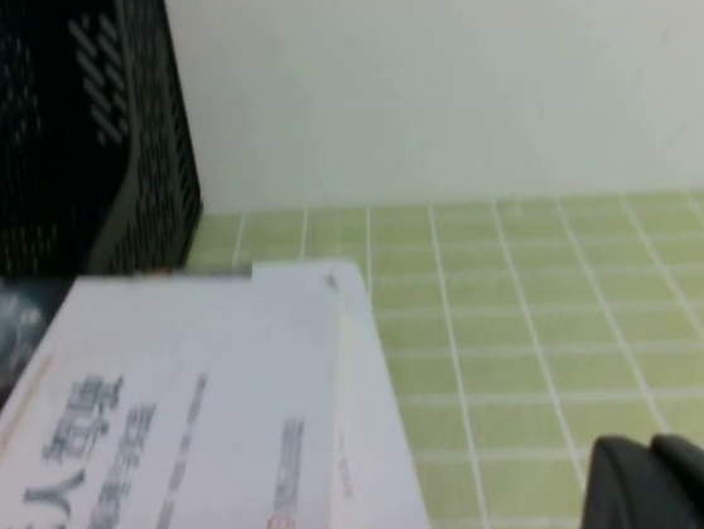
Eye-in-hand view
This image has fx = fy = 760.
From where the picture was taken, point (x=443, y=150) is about 56 centimeters away.
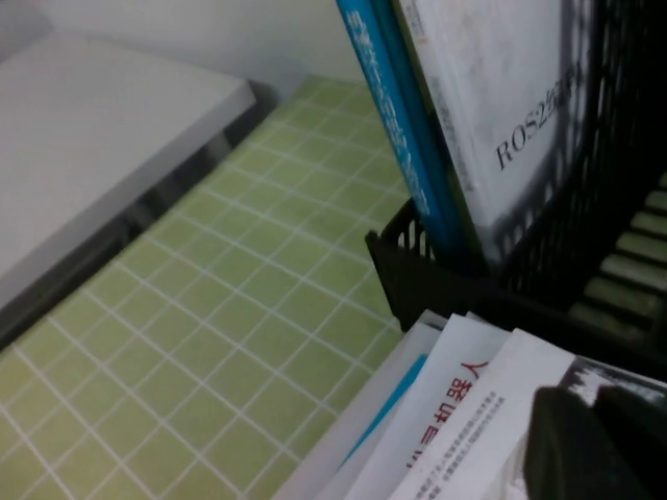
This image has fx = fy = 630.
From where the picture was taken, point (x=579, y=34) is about 37 centimeters away.
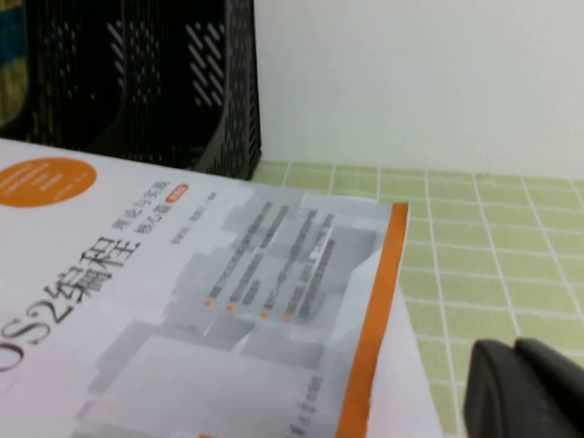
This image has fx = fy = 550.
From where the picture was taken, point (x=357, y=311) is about 20 centimeters away.
